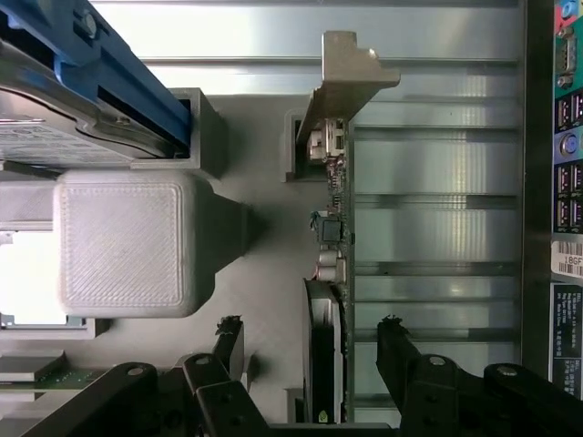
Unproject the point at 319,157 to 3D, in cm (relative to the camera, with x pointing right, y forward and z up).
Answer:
(1.2, 15.0, 2.7)

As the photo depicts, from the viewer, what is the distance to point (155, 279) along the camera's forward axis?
6.6cm

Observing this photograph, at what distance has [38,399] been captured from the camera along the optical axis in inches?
8.04

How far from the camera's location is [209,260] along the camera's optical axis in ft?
0.249

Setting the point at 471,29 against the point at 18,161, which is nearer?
the point at 18,161

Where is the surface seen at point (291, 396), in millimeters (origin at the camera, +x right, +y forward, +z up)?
(0, 201, -98)

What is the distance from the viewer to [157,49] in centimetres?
21.2

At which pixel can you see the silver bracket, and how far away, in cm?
(351,78), 8.6 cm

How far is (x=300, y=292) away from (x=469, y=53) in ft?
0.560

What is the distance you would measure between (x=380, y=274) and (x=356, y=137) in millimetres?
82

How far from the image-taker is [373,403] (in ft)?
0.700

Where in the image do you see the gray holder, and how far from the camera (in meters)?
[264, 292], 0.207 meters

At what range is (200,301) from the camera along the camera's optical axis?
0.070 m

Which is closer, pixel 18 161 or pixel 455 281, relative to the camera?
pixel 18 161

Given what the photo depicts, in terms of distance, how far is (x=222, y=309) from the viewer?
207mm

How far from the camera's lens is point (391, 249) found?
8.32 inches

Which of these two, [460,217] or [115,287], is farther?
[460,217]

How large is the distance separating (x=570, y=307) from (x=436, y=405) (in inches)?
6.49

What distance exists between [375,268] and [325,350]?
0.301 feet
